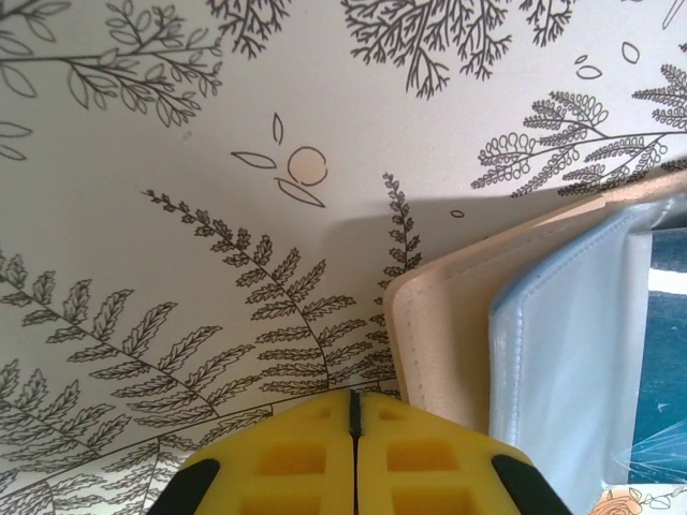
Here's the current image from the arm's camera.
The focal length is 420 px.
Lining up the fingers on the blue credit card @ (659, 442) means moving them 3.6 inches right and 1.2 inches down.
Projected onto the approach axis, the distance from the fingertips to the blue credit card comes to 0.7 inches.
